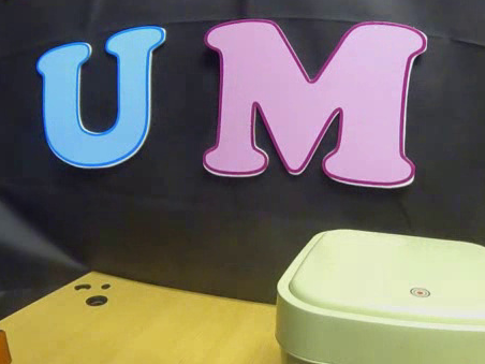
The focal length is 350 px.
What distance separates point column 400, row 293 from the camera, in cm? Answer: The depth is 19.6 cm.
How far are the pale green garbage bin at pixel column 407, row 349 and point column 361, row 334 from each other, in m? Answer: Roughly 0.031 m.
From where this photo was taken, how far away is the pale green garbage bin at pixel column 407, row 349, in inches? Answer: Depth: 6.4 in.
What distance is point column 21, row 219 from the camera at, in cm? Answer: It's about 83.1 cm away.
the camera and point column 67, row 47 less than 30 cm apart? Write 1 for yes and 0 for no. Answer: 0
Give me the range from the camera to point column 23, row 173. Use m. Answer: It's roughly 0.763 m from the lens.
